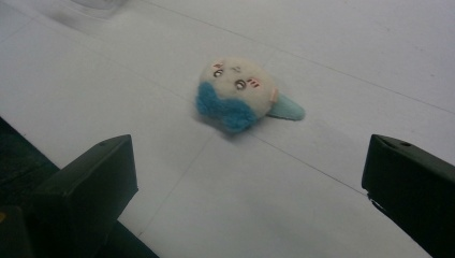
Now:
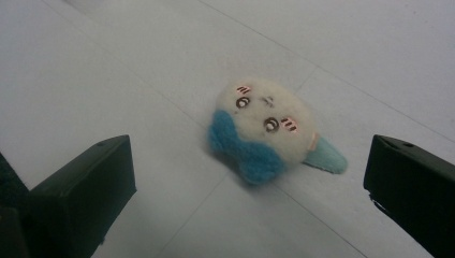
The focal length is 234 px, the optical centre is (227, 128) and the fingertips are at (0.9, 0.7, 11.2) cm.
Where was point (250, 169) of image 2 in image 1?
[229, 119]
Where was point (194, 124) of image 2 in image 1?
[185, 101]
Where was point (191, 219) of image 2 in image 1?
[186, 174]
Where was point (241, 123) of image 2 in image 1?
[218, 86]
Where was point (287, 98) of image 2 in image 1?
[250, 65]
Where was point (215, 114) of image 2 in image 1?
[199, 86]
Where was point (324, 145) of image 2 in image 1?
[285, 100]
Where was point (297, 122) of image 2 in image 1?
[259, 80]
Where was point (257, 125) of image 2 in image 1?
[230, 85]
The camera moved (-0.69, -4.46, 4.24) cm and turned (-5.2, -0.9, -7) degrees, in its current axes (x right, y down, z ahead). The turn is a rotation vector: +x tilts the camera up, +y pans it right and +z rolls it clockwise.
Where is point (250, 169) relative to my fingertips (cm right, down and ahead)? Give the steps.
Match in image 1: (229, 119)
Lens distortion: small
With the camera's turn undone = (229, 119) rotated by (5.2, 0.9, 7) degrees = (235, 98)
Disparity in y = 98 - 169 = -71 px
Pixels from centre = 98 - 128 = -30 px
Depth = (focal length * move down - pixels from centre * move ahead) / disparity = (234 * (-4.46) - (-30) * 4.24) / (-71) = (-1043.64 - (-127.2)) / (-71) = -916.44 / (-71) = 12.9 cm
Right of the camera = (x - centre x) * depth / focal length = (250 - 227) * 12.9 / 234 = 1.3 cm
Down from the camera = (y - centre y) * depth / focal length = (169 - 128) * 12.9 / 234 = 2.3 cm
From the fingertips = (right, down, depth) - fingertips = (1.3, 2.3, 12.9) - (0.9, 0.7, 11.2) = (0.4, 1.6, 1.7) cm
Is that point where the fingertips would close? no
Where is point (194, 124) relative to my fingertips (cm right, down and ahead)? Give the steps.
Match in image 1: (185, 101)
Lens distortion: small
With the camera's turn undone = (185, 101) rotated by (5.2, 0.9, 7) degrees = (193, 75)
Disparity in y = 75 - 124 = -49 px
Pixels from centre = 75 - 128 = -53 px
Depth = (focal length * move down - pixels from centre * move ahead) / disparity = (234 * (-4.46) - (-53) * 4.24) / (-49) = (-1043.64 - (-224.72)) / (-49) = -818.92 / (-49) = 16.7 cm
Right of the camera = (x - centre x) * depth / focal length = (194 - 227) * 16.7 / 234 = -2.4 cm
Down from the camera = (y - centre y) * depth / focal length = (124 - 128) * 16.7 / 234 = -0.3 cm
From the fingertips = (right, down, depth) - fingertips = (-2.4, -0.3, 16.7) - (0.9, 0.7, 11.2) = (-3.3, -1.0, 5.5) cm
Is that point where the fingertips would close? no
